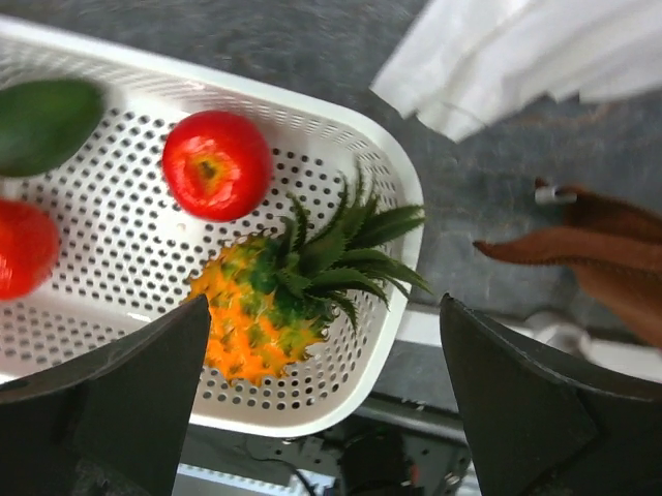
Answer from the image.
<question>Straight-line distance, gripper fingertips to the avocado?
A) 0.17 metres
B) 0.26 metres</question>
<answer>B</answer>
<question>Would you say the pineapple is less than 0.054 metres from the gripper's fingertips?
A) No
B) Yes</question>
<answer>A</answer>
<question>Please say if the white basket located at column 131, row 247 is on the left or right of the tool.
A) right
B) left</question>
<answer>B</answer>
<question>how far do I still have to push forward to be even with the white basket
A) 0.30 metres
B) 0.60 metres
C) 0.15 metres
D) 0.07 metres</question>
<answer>C</answer>
